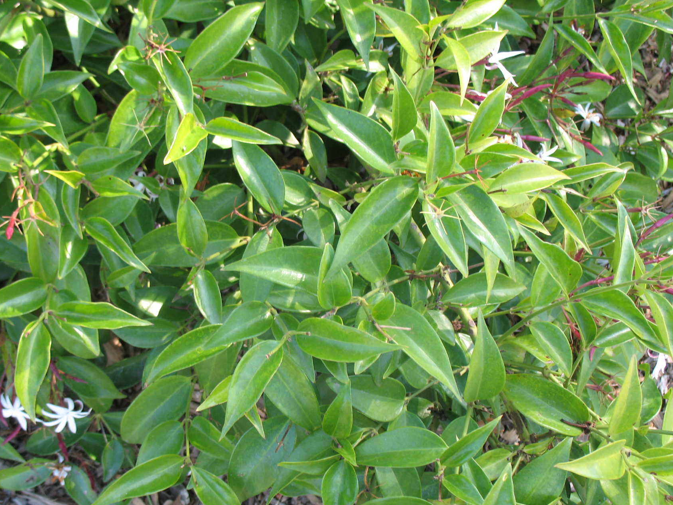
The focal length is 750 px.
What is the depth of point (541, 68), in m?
0.528
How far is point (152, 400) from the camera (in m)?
0.478
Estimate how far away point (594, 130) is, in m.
0.611
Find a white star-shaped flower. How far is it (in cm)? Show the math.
Location: (64, 415)
Edge pixels: (41, 421), (90, 410)
Apparent size = sqrt((90 - 41)**2 + (421 - 410)**2) = 50 px
True size ~ 3.4 cm
Distance from the camera = focal length * true size / apparent size = 750 * 3.4 / 50 = 51.0 cm
